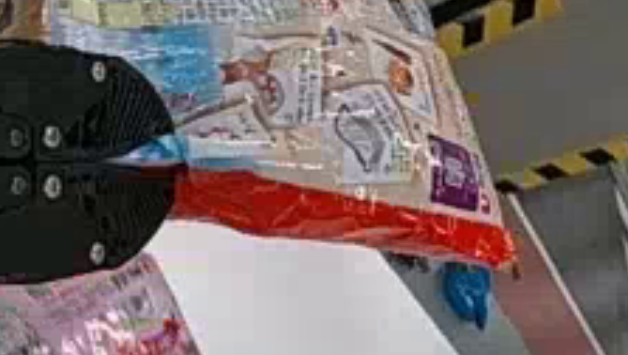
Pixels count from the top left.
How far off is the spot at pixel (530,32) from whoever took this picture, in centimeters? Around 203.4 centimeters
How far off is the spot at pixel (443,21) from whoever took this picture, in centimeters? Around 132.0 centimeters
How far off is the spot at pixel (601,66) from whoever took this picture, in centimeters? Around 199.8 centimeters
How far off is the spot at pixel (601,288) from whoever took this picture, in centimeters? Around 452.7 centimeters
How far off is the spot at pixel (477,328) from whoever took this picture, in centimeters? Around 252.3 centimeters
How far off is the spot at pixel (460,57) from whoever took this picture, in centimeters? Around 215.6 centimeters
